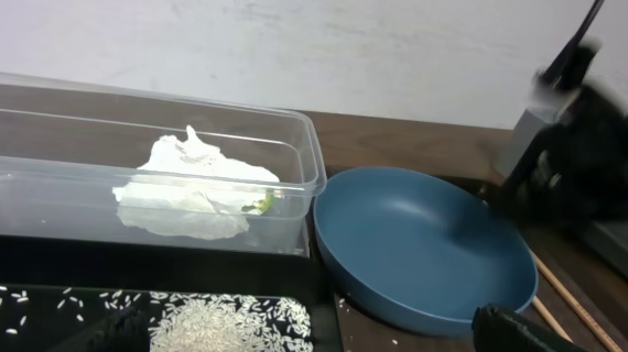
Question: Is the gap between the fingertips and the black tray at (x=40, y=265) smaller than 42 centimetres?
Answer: Yes.

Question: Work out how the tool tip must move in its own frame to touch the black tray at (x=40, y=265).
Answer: 19.0 centimetres left, 8.1 centimetres down, 13.3 centimetres forward.

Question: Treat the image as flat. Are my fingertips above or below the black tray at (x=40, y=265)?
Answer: Below.

